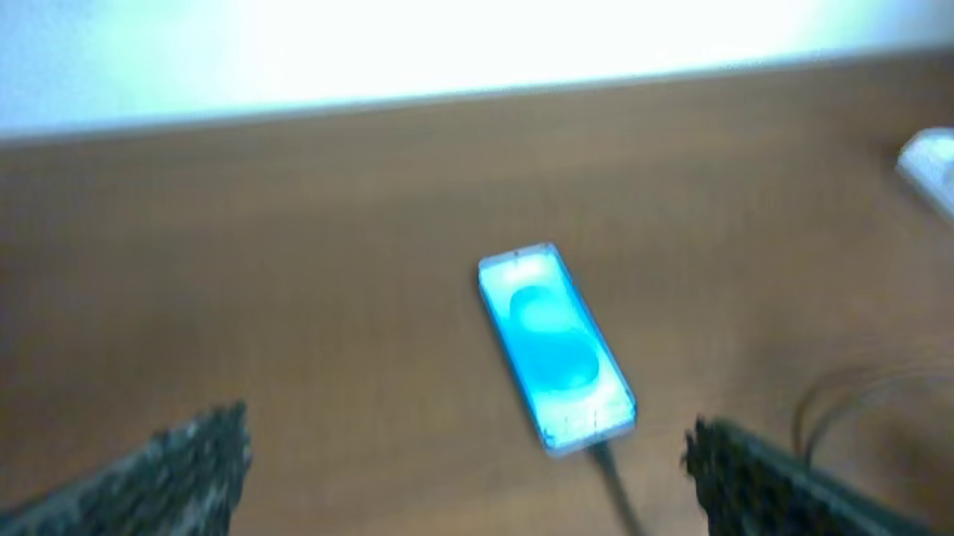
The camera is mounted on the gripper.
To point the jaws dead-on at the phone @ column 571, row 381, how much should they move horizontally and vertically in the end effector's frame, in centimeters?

Right by 7.0 cm, down by 16.3 cm.

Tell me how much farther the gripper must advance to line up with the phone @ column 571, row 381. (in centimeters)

21.7 cm.

